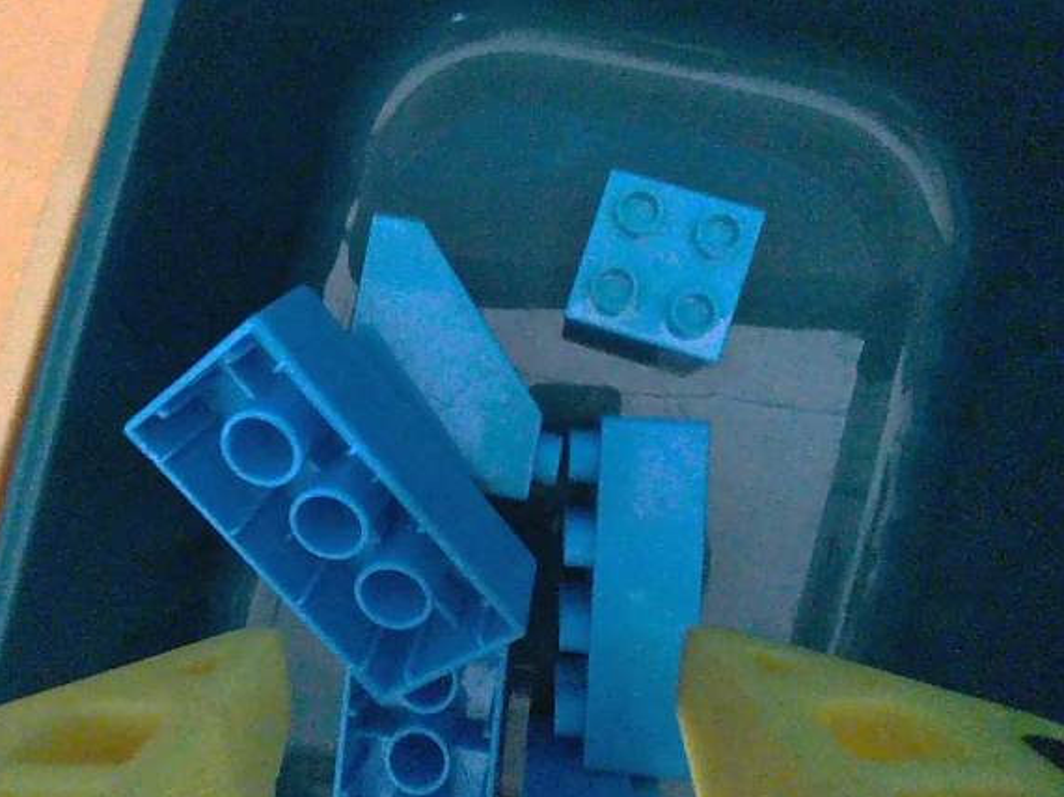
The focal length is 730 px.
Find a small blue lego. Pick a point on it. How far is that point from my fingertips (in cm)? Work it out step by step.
Where the fingertips would meet: pixel (483, 663), depth: about 9.3 cm
Small blue lego: pixel (418, 756), depth: about 14.3 cm
Ahead = object depth - fingertip depth = 14.3 - 9.3 = 5.0 cm
Right of the fingertips: about -1.2 cm
Down from the fingertips: about 3.7 cm
Distance = sqrt(ahead^2 + right^2 + down^2) = sqrt(5.0^2 + (-1.2)^2 + 3.7^2) = 6.3 cm
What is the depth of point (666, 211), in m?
0.143
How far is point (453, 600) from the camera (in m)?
0.121
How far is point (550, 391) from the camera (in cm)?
16.3
